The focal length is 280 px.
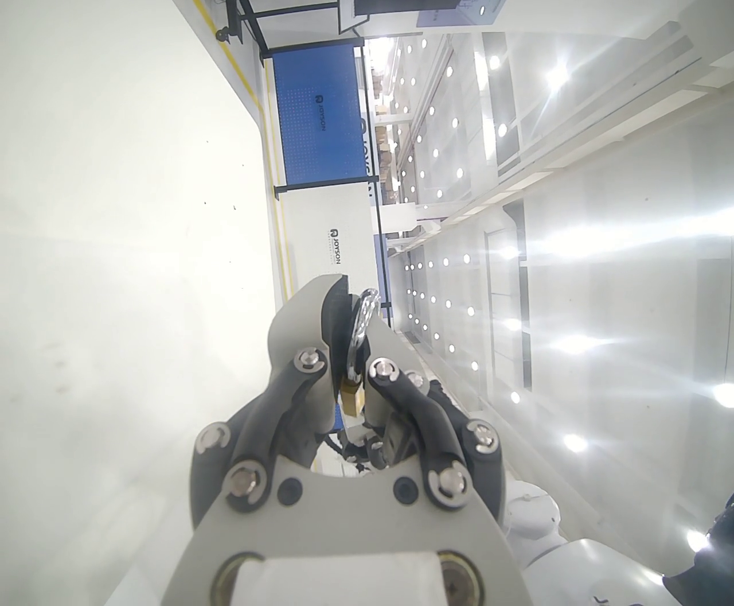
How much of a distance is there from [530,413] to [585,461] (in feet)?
3.93

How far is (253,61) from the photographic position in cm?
261.1

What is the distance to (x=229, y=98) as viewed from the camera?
47.8cm

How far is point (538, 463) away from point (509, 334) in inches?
95.87

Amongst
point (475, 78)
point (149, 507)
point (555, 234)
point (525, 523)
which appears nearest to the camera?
point (149, 507)

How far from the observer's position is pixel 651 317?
316.6cm

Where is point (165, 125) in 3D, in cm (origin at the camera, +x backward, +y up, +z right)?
(-30.4, 20.6, -22.3)

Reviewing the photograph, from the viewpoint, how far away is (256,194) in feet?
1.98

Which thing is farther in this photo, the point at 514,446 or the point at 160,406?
the point at 514,446

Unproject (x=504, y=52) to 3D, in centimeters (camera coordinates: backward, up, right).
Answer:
(-452.7, 444.8, 264.0)

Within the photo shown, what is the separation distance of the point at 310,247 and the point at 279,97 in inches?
65.67

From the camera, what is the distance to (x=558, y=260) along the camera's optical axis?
4.48 metres

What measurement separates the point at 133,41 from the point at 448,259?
8394 mm

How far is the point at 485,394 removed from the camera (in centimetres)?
647.8

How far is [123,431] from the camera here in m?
0.22

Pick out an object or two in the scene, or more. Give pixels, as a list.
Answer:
- steel shackle (363, 319)

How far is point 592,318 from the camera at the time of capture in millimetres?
3922

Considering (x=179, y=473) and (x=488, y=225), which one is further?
(x=488, y=225)
